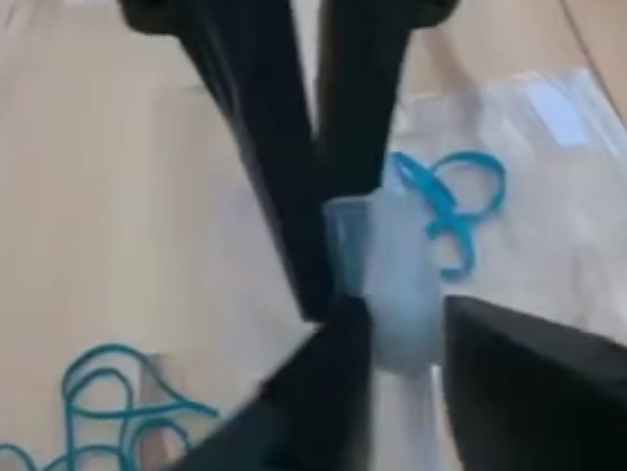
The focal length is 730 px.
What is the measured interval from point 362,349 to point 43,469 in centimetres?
24.7

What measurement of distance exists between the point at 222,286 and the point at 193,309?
17 millimetres

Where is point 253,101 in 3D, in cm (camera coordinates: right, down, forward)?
(-0.9, -2.1, 11.2)

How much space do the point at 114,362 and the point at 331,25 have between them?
235 millimetres

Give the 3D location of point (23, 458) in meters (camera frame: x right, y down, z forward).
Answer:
(-0.115, 0.088, 0.292)

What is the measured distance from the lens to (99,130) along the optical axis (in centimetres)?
38.2

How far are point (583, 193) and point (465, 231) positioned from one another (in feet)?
0.225

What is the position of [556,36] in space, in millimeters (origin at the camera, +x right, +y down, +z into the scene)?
(146, -120, 424)

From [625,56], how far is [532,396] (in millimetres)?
398

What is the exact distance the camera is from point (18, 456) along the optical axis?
0.962ft

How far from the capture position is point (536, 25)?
0.429 meters

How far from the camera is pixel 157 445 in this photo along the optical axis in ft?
0.970

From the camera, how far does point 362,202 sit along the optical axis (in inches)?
4.55

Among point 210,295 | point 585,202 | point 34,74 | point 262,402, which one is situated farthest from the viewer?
point 34,74

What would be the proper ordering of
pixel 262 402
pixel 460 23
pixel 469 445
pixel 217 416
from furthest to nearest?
pixel 460 23
pixel 217 416
pixel 469 445
pixel 262 402

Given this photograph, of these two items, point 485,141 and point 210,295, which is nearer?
point 210,295

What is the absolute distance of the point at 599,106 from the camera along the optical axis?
395 mm

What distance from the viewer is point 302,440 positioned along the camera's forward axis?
6.4cm

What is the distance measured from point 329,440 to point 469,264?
0.935 feet

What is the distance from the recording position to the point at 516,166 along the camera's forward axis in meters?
0.372

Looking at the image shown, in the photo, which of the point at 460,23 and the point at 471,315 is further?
the point at 460,23

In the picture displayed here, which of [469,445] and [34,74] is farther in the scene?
[34,74]

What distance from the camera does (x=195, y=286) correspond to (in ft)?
1.094
